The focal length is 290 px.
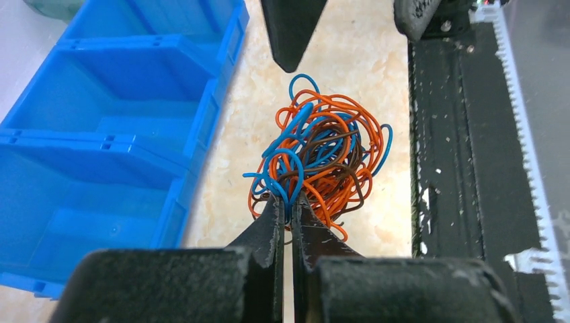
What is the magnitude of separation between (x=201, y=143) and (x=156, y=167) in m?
0.07

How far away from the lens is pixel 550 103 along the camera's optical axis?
1.161 ft

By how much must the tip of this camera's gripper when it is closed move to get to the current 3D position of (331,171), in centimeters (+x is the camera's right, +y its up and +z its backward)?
(2.2, 1.4, -0.6)

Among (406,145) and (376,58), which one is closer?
(406,145)

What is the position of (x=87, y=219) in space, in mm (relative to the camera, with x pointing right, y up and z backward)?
(-284, -80, -403)

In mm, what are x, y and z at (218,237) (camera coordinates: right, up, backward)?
(-88, -94, -360)

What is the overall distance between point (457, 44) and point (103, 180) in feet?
1.78

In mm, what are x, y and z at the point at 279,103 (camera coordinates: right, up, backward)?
(-15, 87, -435)

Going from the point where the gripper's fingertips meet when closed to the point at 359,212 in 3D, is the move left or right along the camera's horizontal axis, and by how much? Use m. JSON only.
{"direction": "right", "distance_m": 0.082}

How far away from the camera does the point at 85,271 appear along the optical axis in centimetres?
3.3

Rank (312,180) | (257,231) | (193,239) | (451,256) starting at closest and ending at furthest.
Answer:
1. (257,231)
2. (312,180)
3. (451,256)
4. (193,239)

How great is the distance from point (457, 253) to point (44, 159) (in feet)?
1.66

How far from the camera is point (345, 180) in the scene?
16.2 centimetres

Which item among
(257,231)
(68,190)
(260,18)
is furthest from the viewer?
(260,18)

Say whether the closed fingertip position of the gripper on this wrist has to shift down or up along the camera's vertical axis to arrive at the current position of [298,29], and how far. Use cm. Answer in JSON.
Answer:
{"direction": "up", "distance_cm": 8.7}

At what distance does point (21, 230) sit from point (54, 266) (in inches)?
2.46

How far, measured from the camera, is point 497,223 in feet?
1.00

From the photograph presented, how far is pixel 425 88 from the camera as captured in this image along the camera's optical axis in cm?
40.0

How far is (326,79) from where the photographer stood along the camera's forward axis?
0.44 metres

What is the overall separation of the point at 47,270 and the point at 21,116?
198 mm

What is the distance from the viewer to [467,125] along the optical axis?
1.190 ft

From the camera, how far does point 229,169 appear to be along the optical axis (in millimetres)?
400

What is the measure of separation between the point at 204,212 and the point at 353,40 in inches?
13.75

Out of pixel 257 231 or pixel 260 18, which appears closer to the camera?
pixel 257 231

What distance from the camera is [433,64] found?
414mm

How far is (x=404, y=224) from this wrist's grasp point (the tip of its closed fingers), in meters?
0.23
